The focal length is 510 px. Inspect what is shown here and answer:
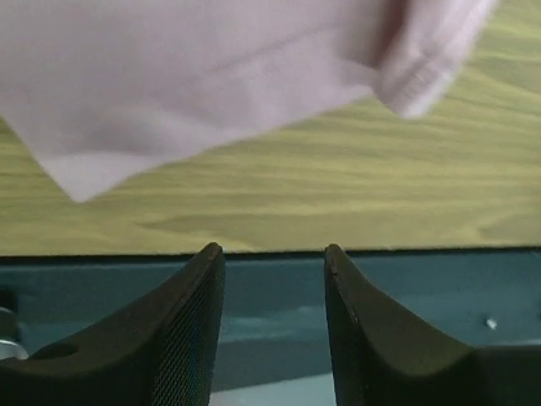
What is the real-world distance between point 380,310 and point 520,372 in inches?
2.48

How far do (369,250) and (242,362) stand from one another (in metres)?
0.106

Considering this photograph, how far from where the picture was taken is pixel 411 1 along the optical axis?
0.137m

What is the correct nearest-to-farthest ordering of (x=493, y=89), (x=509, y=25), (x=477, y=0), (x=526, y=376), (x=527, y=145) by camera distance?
(x=526, y=376) → (x=477, y=0) → (x=509, y=25) → (x=493, y=89) → (x=527, y=145)

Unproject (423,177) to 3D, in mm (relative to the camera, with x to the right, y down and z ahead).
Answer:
(71, -12, 232)

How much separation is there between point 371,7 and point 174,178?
0.088m

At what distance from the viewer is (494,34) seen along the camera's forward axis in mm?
182

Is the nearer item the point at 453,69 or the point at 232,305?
the point at 453,69

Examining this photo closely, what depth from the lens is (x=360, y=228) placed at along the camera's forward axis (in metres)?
0.245

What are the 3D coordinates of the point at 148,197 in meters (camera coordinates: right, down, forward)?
(-0.044, -0.002, 0.187)

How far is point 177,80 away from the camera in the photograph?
15.4 centimetres

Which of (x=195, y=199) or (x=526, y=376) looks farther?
(x=195, y=199)

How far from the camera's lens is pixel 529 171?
258 mm

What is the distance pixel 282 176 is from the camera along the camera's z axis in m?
0.201

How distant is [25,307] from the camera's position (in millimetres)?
211

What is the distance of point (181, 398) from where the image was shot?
0.093m

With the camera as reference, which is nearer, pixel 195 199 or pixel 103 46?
pixel 103 46

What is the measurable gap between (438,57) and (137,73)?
0.284 ft

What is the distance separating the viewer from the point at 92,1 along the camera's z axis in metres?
0.130

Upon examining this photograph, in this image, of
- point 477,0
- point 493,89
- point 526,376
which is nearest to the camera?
point 526,376

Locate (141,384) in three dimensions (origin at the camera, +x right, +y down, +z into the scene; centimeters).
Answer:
(-1.7, 2.4, 7.0)

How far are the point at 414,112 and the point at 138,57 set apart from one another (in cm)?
8.5

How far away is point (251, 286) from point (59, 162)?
0.119 meters
